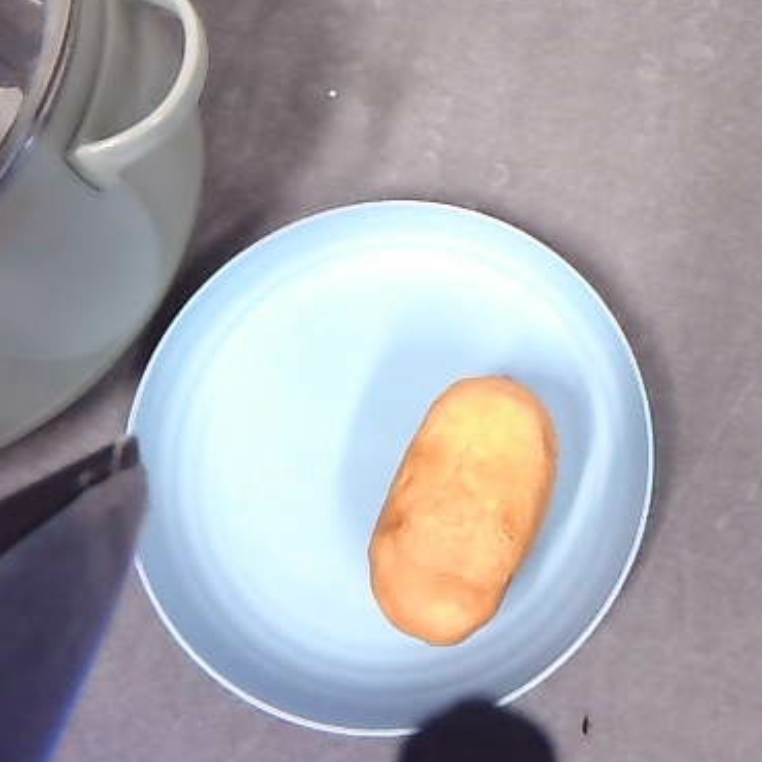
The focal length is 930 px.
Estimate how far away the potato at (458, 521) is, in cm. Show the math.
Physical size ≈ 9.0 cm
Edge pixels: (409, 633), (519, 384)
Size in pixels = √((519 − 409)² + (633 − 384)²) = 272 px
Distance = focal length × physical size ÷ size in pixels = 930 × 9.0 ÷ 272 = 30.8 cm
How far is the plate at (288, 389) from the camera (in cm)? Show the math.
Physical size ≈ 20.0 cm
Edge pixels: (391, 203), (391, 734)
Size in pixels = 734 − 203 = 531 px
Distance = focal length × physical size ÷ size in pixels = 930 × 20.0 ÷ 531 = 35.0 cm
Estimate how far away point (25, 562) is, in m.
0.093
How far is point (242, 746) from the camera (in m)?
0.343
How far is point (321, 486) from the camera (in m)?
0.369
